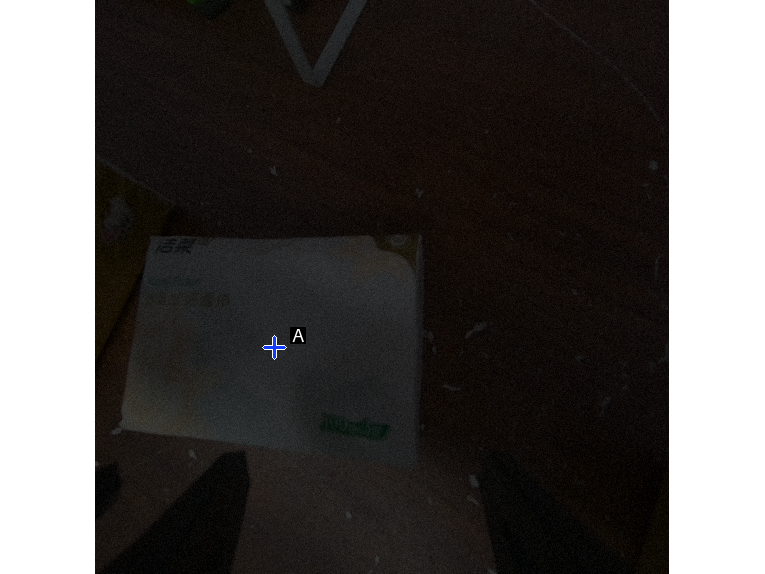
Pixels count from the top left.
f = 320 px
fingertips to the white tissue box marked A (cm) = 6.3
